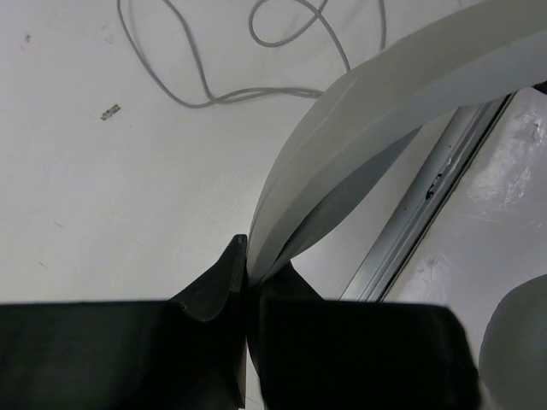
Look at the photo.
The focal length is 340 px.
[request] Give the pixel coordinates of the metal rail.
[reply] <427, 205>
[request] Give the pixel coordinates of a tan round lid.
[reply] Tan round lid not found.
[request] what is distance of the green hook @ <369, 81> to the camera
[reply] Not found.
